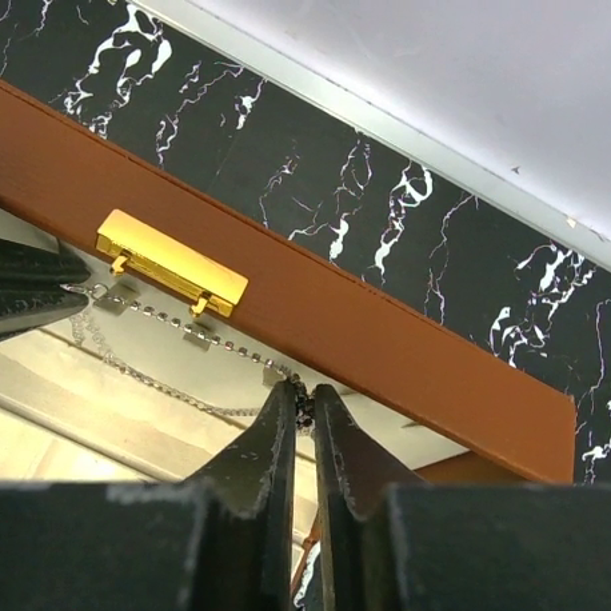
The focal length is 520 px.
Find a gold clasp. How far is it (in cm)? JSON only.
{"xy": [139, 247], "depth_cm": 11.1}
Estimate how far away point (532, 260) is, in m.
0.41
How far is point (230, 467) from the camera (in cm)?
8.6
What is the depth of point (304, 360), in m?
0.12
